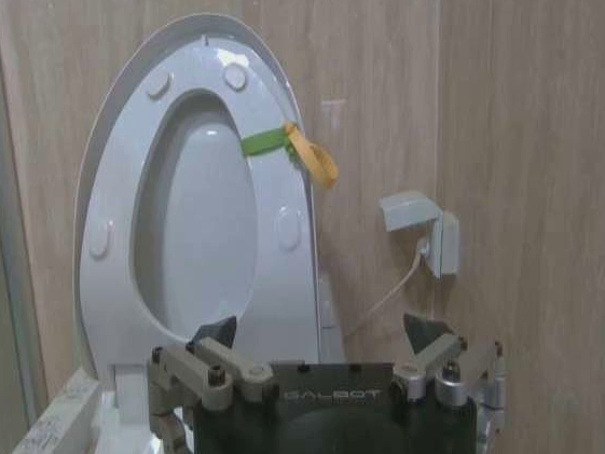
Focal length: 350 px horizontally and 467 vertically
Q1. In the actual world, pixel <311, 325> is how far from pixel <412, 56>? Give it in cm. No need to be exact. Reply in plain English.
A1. Looks like 56 centimeters.

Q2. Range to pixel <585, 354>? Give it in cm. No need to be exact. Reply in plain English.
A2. Depth: 37 centimeters.

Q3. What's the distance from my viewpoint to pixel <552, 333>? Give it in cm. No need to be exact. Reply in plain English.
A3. 42 centimeters.

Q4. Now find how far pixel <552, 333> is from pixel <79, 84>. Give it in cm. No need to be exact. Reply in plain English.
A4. roughly 103 centimeters

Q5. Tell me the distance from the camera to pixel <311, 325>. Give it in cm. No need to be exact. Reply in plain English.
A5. I'd estimate 52 centimeters.

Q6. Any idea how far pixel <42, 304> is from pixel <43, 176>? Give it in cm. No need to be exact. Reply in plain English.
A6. Around 26 centimeters, point to point.

